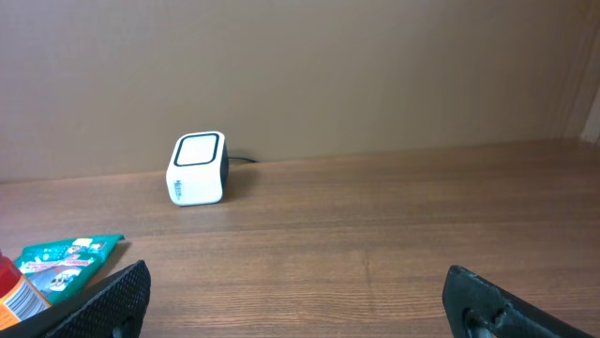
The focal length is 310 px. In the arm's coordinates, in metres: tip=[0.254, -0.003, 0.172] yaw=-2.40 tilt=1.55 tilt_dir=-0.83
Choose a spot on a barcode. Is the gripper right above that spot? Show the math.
Barcode: at (25, 304)
Spot straight below the gripper: below the picture
Error right in the picture ≈ -0.198 m
Error up in the picture ≈ 0.077 m
Picture right, in the arm's axes = (cos(yaw), sin(yaw)) = (cos(-2.40), sin(-2.40)) = (-0.737, -0.675)
Picture up, in the arm's axes = (-sin(yaw), cos(yaw)) = (0.675, -0.737)
Move = error right × picture right + error up × picture up = -0.198 × (-0.737, -0.675) + 0.077 × (0.675, -0.737) = (0.198, 0.077) m
Target = tip + move = (0.254, -0.003) + (0.198, 0.077) = (0.452, 0.074) m
Length of the move = √(0.198² + 0.077²) = 0.212 m
Lined up (within 0.02 m)? 0.212 ≥ 0.02, so no
